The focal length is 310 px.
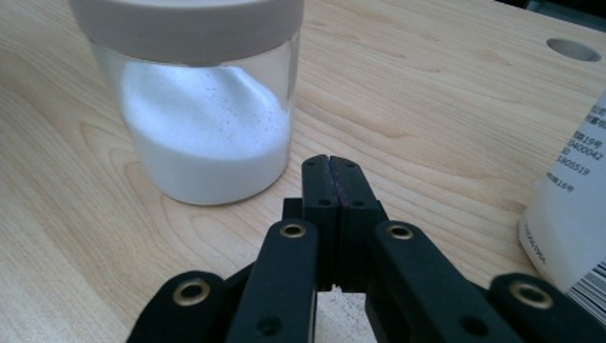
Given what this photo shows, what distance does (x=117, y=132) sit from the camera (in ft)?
0.583

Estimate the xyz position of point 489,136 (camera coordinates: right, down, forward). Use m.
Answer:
(0.125, -0.023, 0.207)

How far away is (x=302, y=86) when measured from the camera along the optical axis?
22.6cm

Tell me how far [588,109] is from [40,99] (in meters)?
0.389

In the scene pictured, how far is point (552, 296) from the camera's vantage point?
55mm

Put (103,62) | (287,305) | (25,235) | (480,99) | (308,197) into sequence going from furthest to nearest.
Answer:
(480,99), (25,235), (103,62), (308,197), (287,305)

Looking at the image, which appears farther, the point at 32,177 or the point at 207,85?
the point at 32,177

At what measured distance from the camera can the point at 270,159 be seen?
0.478 feet

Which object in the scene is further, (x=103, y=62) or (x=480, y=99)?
(x=480, y=99)

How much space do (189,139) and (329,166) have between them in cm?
5.4

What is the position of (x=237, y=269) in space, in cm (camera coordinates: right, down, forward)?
(-2.7, 4.1, 13.0)

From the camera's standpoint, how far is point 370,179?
0.171 m

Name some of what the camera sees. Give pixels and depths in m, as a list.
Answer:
- jar (203, 107): 0.108 m
- pouch (570, 207): 0.108 m

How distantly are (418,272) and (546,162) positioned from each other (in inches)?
7.53

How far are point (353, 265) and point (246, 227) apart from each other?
7.5cm

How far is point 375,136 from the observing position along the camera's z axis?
195mm

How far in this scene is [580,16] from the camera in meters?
1.206

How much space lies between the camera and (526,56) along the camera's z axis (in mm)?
296
